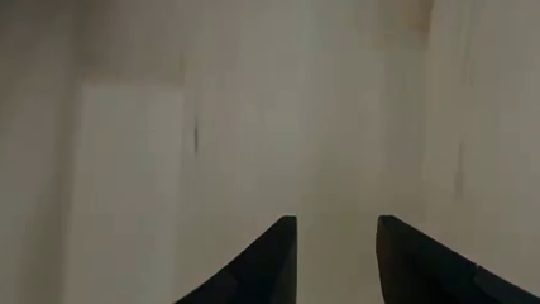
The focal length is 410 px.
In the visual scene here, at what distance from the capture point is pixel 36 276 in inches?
6.36

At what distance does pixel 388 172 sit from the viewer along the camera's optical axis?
15.4 centimetres

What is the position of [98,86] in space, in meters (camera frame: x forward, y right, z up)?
(0.166, -0.067, 0.025)

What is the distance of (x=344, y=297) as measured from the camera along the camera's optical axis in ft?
0.497

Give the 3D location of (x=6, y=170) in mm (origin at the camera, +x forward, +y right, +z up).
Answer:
(166, -102, -7)

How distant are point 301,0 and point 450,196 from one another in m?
0.096

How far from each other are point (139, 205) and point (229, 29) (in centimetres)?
7.7

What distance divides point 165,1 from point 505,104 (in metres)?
0.140

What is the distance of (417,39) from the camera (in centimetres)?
15.8

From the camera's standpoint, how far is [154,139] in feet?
0.533

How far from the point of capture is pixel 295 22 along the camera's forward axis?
16.2 centimetres

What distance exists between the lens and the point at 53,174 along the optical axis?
0.540ft

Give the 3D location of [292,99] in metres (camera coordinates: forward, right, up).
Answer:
(0.160, 0.009, 0.020)

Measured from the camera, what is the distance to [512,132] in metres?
0.152

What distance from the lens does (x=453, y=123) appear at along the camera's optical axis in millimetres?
154

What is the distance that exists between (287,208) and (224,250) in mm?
29

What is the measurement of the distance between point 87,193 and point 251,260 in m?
0.108

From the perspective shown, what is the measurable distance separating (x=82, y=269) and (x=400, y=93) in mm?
139
